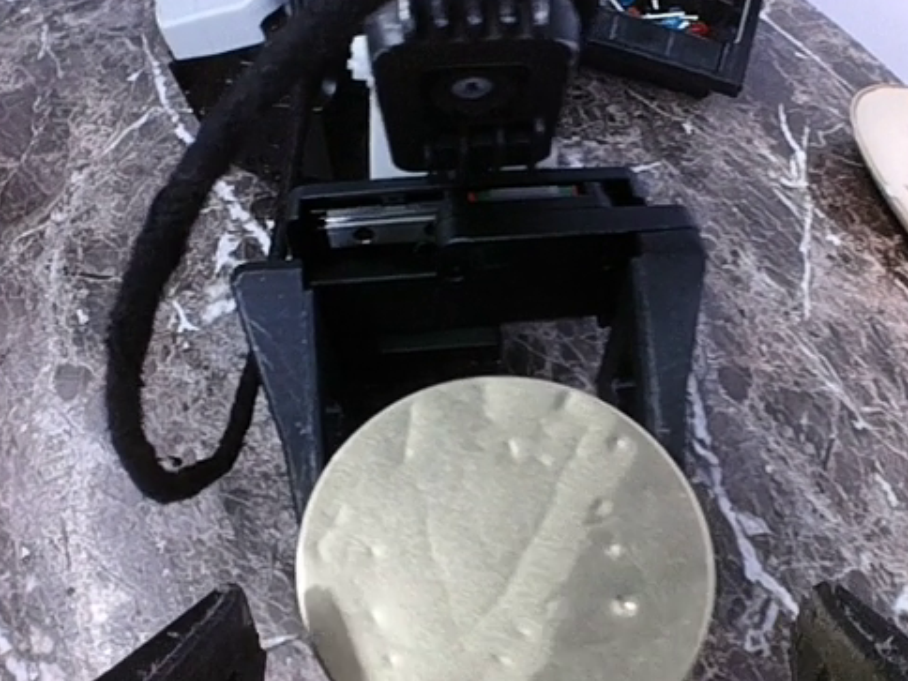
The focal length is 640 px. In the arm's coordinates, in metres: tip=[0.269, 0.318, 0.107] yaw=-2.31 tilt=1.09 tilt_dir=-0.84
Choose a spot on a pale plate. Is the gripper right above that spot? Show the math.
Pale plate: at (507, 550)
Where the gripper would land: (511, 639)
Gap right in the picture ≈ -0.001 m
Gap up in the picture ≈ 0.017 m
Picture right, in the arm's axes = (cos(yaw), sin(yaw)) = (cos(-2.31), sin(-2.31)) = (-0.674, -0.739)
Picture up, in the arm's axes = (-sin(yaw), cos(yaw)) = (0.739, -0.674)
Move = gap right · picture right + gap up · picture up = -0.001 · (-0.674, -0.739) + 0.017 · (0.739, -0.674) = (0.013, -0.011) m
Target = tip + move = (0.269, 0.318) + (0.013, -0.011) = (0.282, 0.307) m
Distance to move = √(0.013² + (-0.011)²) = 0.017 m
Lined up (within 0.02 m)? 0.017 < 0.02, so yes
